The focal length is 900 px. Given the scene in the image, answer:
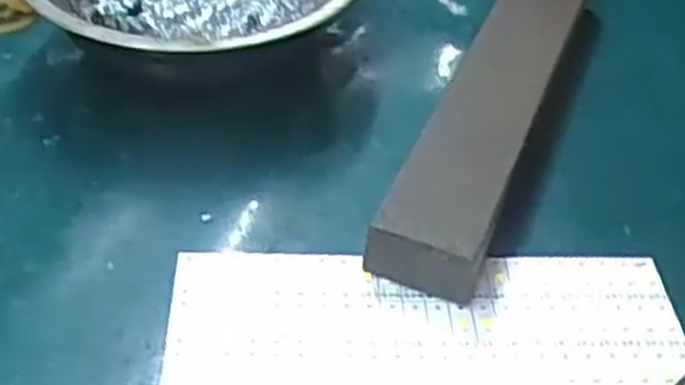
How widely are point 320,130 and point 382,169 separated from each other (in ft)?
0.089

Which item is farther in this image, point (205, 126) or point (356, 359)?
point (205, 126)

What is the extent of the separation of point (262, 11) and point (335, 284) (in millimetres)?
138

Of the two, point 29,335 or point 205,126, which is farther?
point 205,126

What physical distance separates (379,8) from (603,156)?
118 mm

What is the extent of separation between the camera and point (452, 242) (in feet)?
0.819

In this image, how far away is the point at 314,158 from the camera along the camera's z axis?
0.305 metres

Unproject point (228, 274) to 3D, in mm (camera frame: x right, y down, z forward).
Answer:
(-33, 24, 260)

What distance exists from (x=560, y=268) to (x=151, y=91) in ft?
0.499

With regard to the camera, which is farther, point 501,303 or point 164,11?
point 164,11

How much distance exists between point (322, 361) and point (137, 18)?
0.516 feet

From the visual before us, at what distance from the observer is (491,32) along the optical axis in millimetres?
336

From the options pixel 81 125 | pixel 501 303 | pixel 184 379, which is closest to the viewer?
pixel 184 379

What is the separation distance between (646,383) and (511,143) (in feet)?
0.279

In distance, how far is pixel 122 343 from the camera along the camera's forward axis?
0.794 feet

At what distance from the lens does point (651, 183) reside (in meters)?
0.305

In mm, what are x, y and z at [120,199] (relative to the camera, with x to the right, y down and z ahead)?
(-70, 2, 283)

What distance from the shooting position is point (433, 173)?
276mm

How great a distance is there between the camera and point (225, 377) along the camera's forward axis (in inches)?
9.19

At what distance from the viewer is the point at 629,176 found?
0.307 metres

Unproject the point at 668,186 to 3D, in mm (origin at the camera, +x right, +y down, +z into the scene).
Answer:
(109, -2, 303)

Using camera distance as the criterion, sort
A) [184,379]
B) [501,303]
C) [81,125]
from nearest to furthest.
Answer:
[184,379]
[501,303]
[81,125]

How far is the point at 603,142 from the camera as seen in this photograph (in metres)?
0.325
